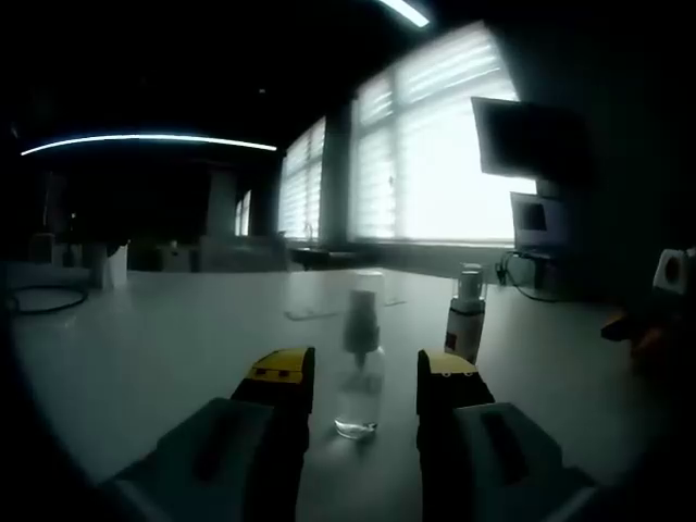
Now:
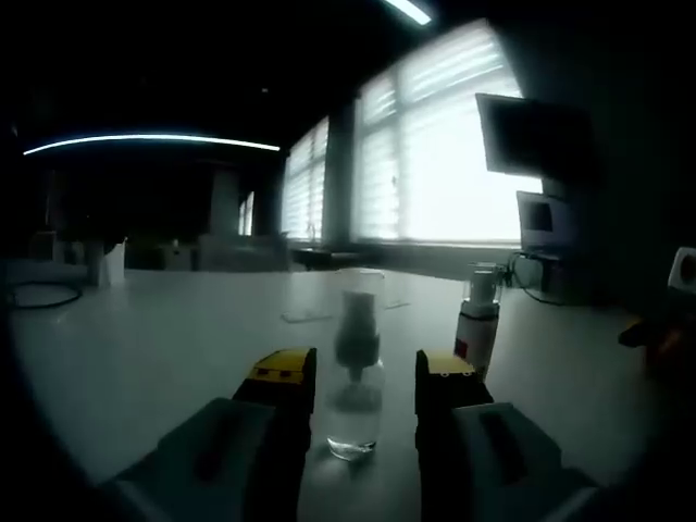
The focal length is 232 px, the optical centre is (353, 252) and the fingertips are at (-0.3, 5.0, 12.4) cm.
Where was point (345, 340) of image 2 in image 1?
[352, 330]
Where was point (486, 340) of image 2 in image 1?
[473, 333]
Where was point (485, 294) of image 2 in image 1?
[472, 291]
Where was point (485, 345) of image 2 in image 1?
[472, 337]
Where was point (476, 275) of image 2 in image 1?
[464, 275]
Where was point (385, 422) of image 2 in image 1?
[386, 408]
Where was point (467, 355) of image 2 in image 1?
[456, 346]
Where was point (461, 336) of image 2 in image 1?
[451, 330]
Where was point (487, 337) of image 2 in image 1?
[474, 330]
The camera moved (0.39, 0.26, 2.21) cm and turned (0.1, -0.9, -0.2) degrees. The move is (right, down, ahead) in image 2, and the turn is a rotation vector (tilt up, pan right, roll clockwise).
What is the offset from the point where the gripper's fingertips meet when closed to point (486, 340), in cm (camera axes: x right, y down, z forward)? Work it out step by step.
Match in image 1: (473, 333)
Lens distortion: too large to triangulate
Depth ~ 14.7 cm
Right of the camera ~ 10.2 cm
Down from the camera ~ 6.8 cm
Offset = (right, down, depth) - fingertips = (10.2, 6.8, 14.7) - (-0.3, 5.0, 12.4) = (10.5, 1.8, 2.3) cm
Between the fingers? no
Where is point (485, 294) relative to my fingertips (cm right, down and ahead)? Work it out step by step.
Match in image 1: (472, 291)
Lens distortion: too large to triangulate
Depth ~ 15.3 cm
Right of the camera ~ 10.0 cm
Down from the camera ~ 3.2 cm
Offset = (right, down, depth) - fingertips = (10.0, 3.2, 15.3) - (-0.3, 5.0, 12.4) = (10.3, -1.8, 2.9) cm
Between the fingers? no
